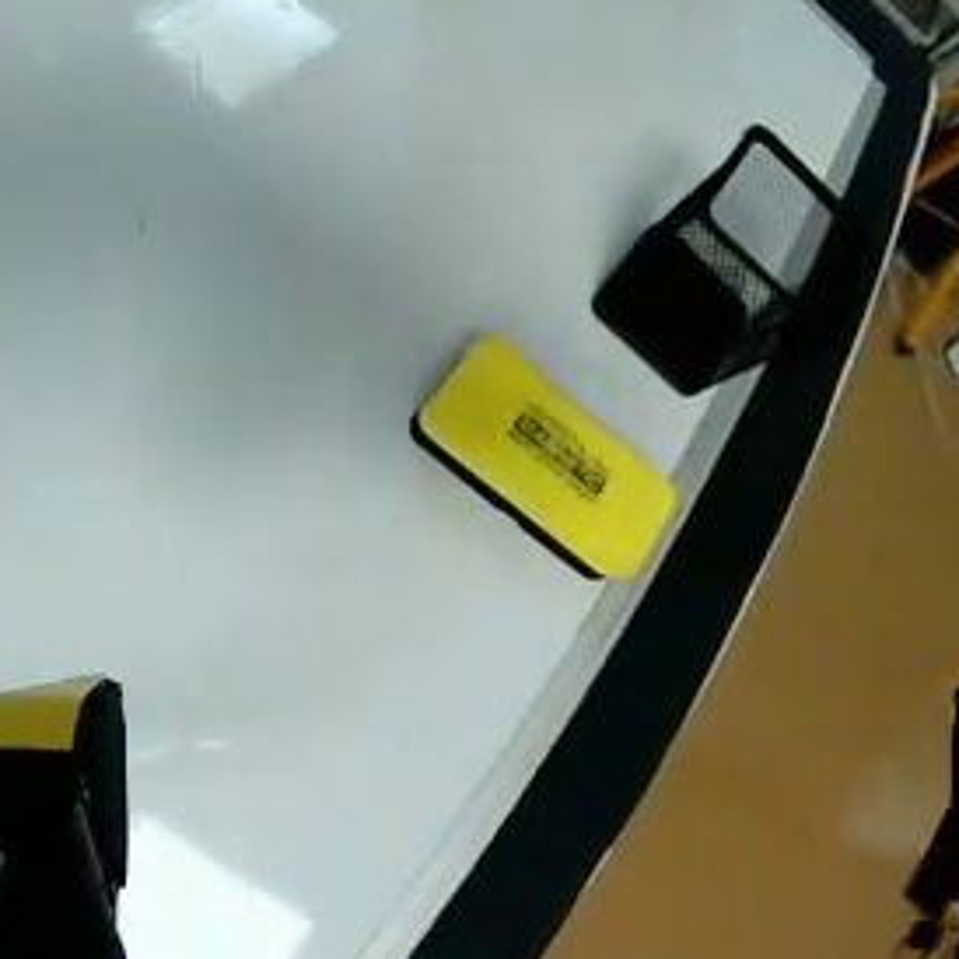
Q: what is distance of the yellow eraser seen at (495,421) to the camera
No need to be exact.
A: I'd estimate 29 cm.
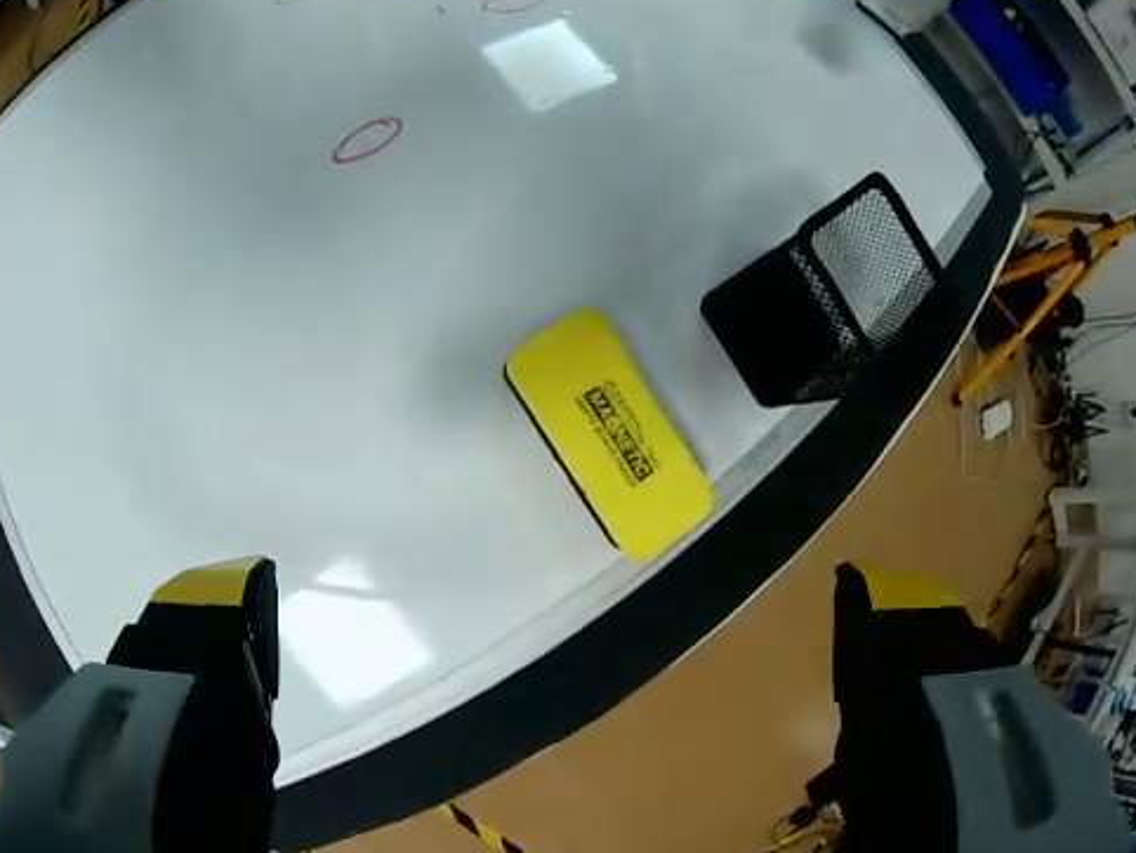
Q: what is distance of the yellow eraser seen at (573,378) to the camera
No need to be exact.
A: I'd estimate 21 cm.
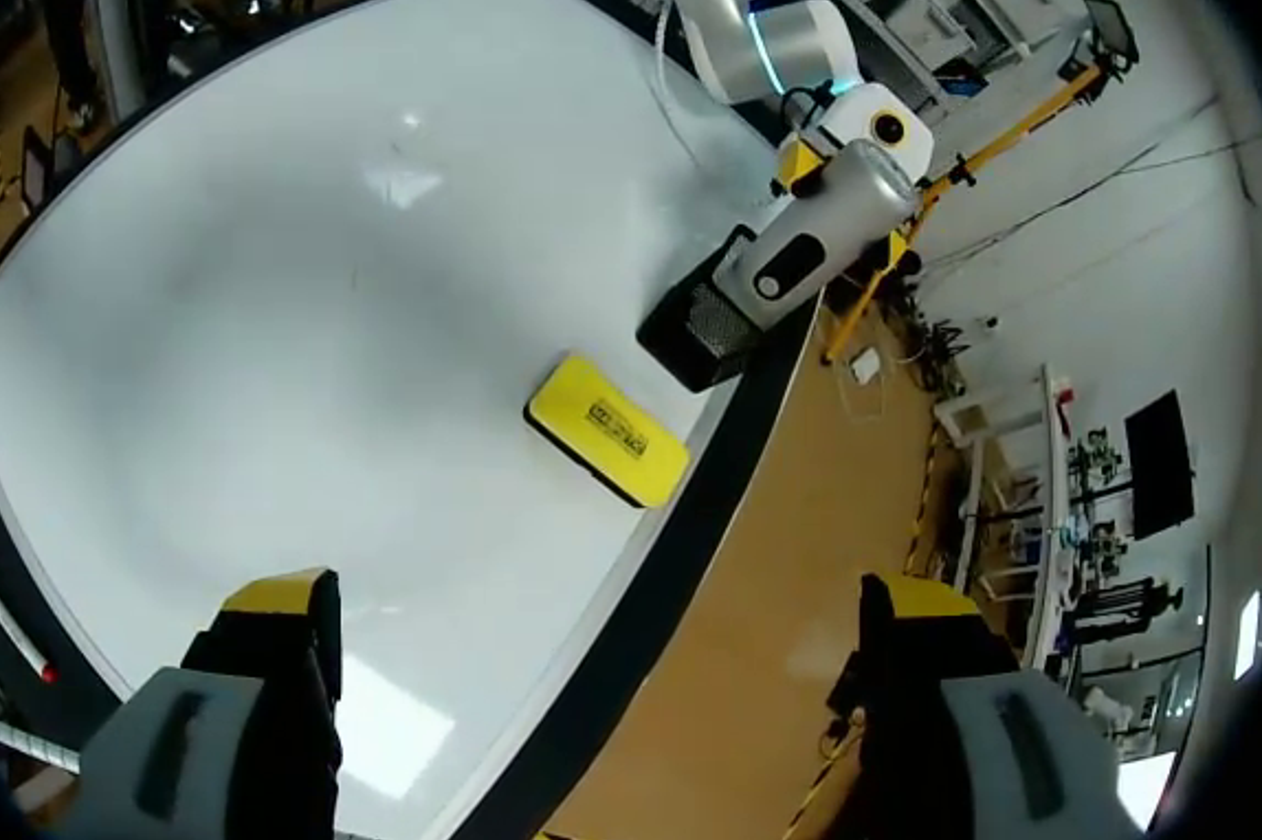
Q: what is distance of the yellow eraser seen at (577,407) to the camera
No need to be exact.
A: I'd estimate 29 cm.
